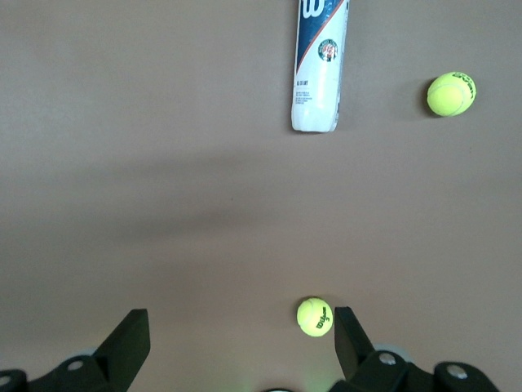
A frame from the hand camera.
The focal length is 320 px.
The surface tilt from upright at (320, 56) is 82 degrees.
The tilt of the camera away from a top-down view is 15 degrees.
